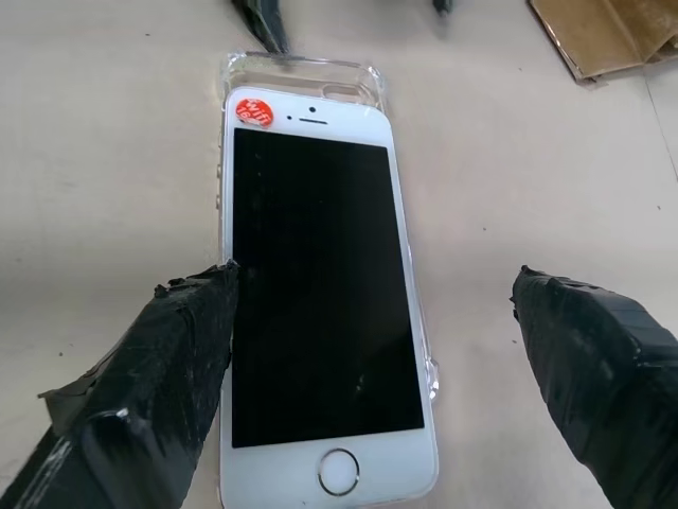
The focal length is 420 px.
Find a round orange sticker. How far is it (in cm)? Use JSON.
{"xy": [252, 110], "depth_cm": 13.1}
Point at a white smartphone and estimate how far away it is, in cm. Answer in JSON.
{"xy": [328, 416], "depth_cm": 10.7}
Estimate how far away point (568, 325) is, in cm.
7.6
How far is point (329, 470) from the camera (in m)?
0.102
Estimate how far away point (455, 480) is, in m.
0.117
